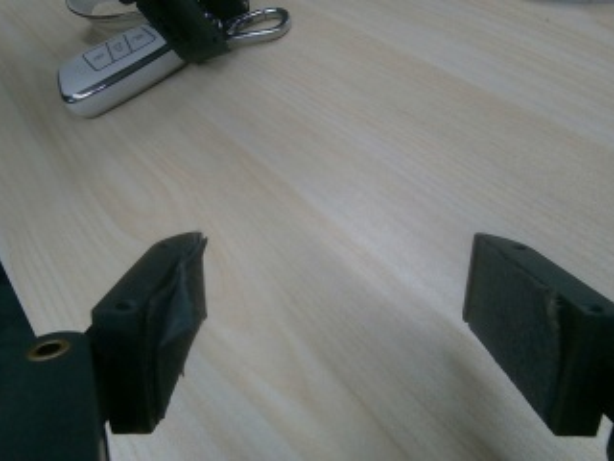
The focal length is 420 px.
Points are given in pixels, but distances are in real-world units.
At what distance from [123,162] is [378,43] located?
0.430 ft

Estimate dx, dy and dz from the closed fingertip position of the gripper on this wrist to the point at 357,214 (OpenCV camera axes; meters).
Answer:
(0.013, -0.012, 0.042)

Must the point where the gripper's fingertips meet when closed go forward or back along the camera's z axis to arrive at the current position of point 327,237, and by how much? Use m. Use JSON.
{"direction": "forward", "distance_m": 0.040}

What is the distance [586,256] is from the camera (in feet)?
0.430

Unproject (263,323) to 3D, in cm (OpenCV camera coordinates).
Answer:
(-1.5, 3.2, 14.2)

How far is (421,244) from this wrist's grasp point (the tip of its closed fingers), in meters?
0.045

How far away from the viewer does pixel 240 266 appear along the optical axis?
15.4 cm

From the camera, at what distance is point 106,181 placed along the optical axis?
189mm

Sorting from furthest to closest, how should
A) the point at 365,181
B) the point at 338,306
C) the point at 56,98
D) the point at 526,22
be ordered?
the point at 56,98
the point at 526,22
the point at 365,181
the point at 338,306

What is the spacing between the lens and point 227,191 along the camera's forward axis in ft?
0.564

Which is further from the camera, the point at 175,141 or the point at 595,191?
the point at 175,141

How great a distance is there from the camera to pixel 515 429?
0.114 meters

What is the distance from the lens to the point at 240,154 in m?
0.180

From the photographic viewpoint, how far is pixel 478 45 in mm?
180

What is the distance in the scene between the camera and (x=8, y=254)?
181 mm

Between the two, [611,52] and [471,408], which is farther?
[611,52]

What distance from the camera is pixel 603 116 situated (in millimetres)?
152

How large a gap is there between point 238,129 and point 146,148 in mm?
46

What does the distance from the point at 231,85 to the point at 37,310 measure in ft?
0.428

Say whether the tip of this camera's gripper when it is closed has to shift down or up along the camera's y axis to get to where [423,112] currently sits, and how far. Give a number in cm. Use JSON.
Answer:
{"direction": "up", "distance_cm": 5.4}

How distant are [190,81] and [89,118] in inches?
2.19

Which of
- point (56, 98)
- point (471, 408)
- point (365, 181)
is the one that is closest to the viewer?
point (471, 408)

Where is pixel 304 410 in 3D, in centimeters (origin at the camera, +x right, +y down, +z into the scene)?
(-0.1, 5.5, 12.7)

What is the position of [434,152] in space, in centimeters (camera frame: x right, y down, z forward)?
(4.9, -3.0, 16.0)

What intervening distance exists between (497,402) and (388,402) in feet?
0.099

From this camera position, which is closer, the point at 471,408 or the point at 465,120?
the point at 471,408

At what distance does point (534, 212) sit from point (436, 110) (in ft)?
0.184
